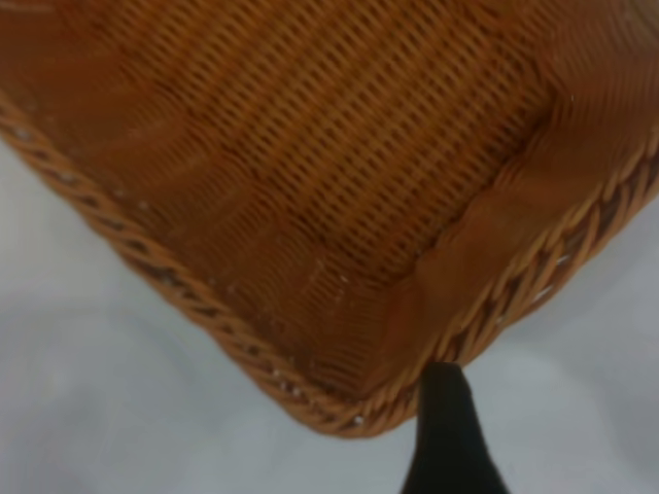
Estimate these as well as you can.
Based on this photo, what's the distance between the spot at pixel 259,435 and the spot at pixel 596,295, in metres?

0.181 m.

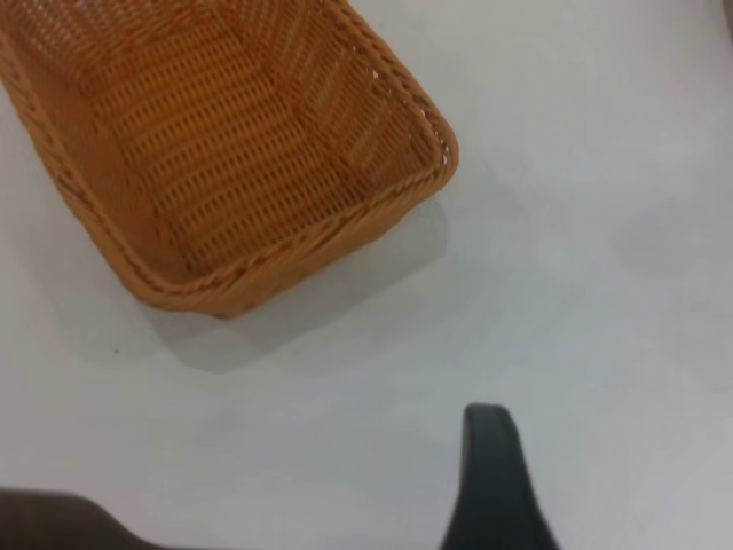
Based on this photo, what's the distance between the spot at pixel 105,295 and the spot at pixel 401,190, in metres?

0.201 m.

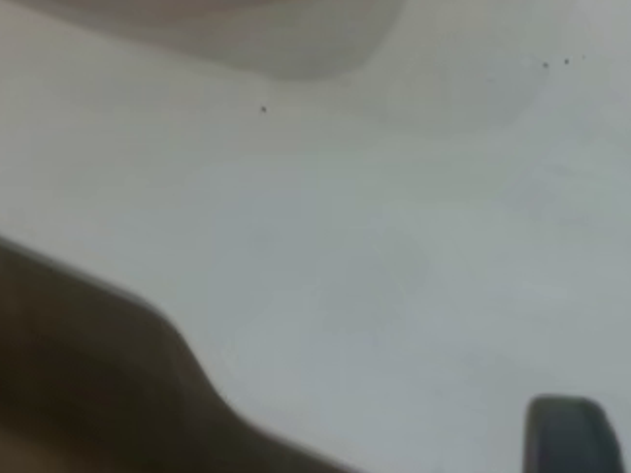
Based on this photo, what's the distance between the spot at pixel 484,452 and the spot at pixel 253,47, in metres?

0.174 m.

